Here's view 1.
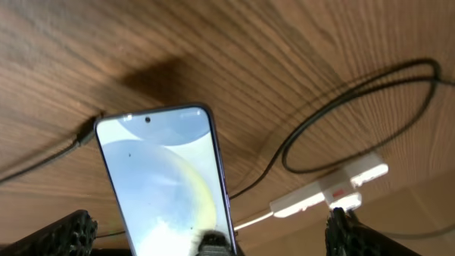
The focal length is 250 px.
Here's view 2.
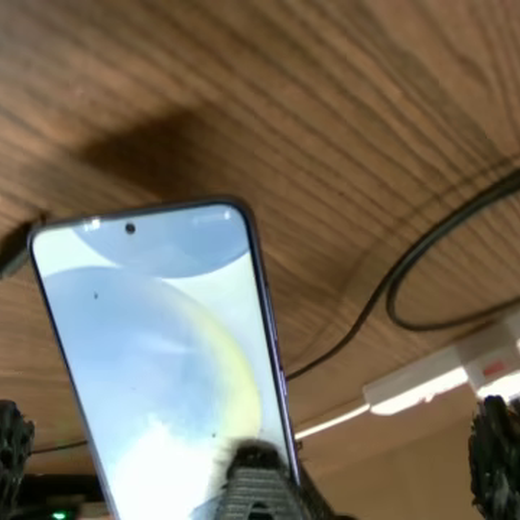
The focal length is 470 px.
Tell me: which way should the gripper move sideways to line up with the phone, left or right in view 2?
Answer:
left
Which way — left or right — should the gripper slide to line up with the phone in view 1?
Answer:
left
